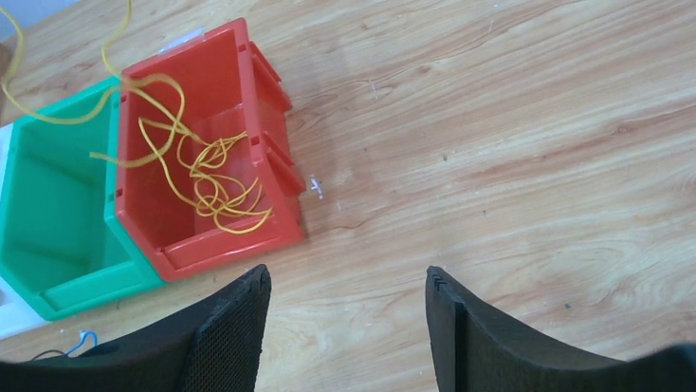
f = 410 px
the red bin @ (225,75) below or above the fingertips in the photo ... above
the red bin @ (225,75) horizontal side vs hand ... left
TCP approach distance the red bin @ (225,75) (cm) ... 25.1
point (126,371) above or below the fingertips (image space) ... below
